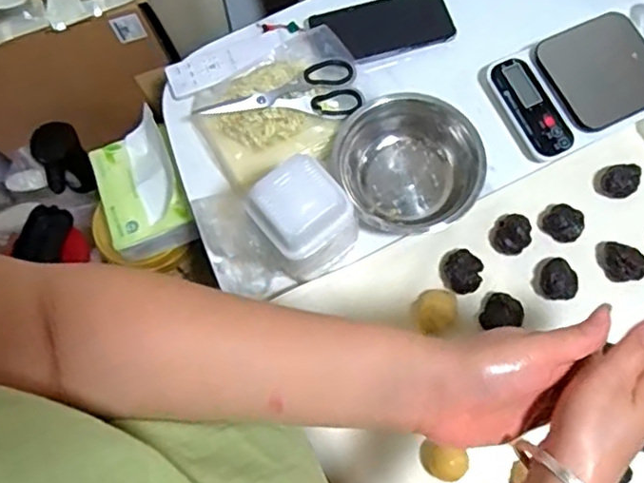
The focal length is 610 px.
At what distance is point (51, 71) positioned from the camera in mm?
727

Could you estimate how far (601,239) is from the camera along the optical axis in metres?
0.61

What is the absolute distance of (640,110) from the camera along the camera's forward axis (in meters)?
0.62

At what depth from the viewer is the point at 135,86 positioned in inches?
31.16

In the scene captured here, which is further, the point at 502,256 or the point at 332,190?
the point at 502,256

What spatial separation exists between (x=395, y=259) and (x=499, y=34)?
0.969ft

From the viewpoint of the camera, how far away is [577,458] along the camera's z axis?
1.083 ft

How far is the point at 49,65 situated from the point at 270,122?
0.907ft

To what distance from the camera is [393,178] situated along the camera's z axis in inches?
25.53

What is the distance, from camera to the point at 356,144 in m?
0.64

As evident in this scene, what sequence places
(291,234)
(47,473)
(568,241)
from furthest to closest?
(568,241) > (291,234) > (47,473)

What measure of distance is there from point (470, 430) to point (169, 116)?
49.6 centimetres

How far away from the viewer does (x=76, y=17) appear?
66.1 centimetres

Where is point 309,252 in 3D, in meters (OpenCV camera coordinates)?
(-0.009, 0.009, 0.518)

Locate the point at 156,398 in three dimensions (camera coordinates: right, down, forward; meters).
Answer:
(-0.089, 0.086, 0.350)

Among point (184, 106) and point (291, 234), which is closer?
point (291, 234)

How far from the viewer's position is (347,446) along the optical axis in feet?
1.85

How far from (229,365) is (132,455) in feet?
0.21

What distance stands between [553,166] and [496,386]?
38.1 centimetres

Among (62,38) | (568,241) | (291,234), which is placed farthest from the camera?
(62,38)

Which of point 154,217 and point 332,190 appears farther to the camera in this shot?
point 154,217

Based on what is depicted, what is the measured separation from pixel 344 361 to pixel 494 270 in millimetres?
312

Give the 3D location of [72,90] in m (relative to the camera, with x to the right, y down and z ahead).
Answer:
(-0.299, -0.184, 0.765)
